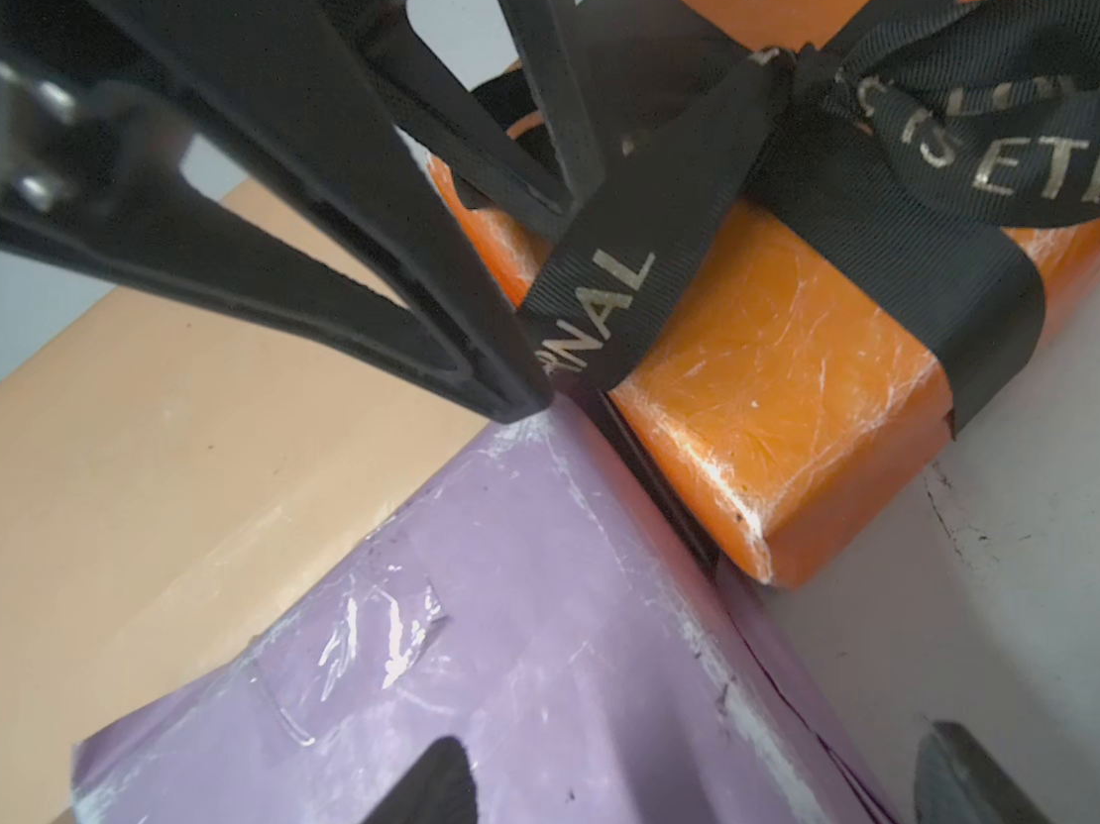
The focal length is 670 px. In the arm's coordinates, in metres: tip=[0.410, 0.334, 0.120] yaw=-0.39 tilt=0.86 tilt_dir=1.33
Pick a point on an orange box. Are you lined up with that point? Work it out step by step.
Orange box: pixel (785, 348)
Going straight down, the gripper lands at: (666, 739)
Error right in the image ≈ 0.027 m
Error up in the image ≈ 0.072 m
Image right, in the arm's axes = (cos(yaw), sin(yaw)) = (cos(-0.39), sin(-0.39)) = (0.925, -0.380)
Image up, in the arm's axes = (-sin(yaw), cos(yaw)) = (0.380, 0.925)
Move = error right * image right + error up * image up = 0.027 * (0.925, -0.380) + 0.072 * (0.380, 0.925) = (0.052, 0.056) m
New position = tip + move = (0.410, 0.334) + (0.052, 0.056) = (0.462, 0.390) m
Length of the move = sqrt(0.052^2 + 0.056^2) = 0.076 m
Lined up (within 0.02 m)? 0.076 >= 0.02, so no
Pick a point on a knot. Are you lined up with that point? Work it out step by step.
Knot: pixel (805, 70)
Going straight down, the gripper lands at: (666, 739)
Error right in the image ≈ 0.036 m
Error up in the image ≈ 0.131 m
Image right, in the arm's axes = (cos(yaw), sin(yaw)) = (cos(-0.39), sin(-0.39)) = (0.925, -0.380)
Image up, in the arm's axes = (-sin(yaw), cos(yaw)) = (0.380, 0.925)
Move = error right * image right + error up * image up = 0.036 * (0.925, -0.380) + 0.131 * (0.380, 0.925) = (0.083, 0.107) m
New position = tip + move = (0.410, 0.334) + (0.083, 0.107) = (0.493, 0.441) m
Length of the move = sqrt(0.083^2 + 0.107^2) = 0.135 m
Lined up (within 0.02 m)? 0.135 >= 0.02, so no
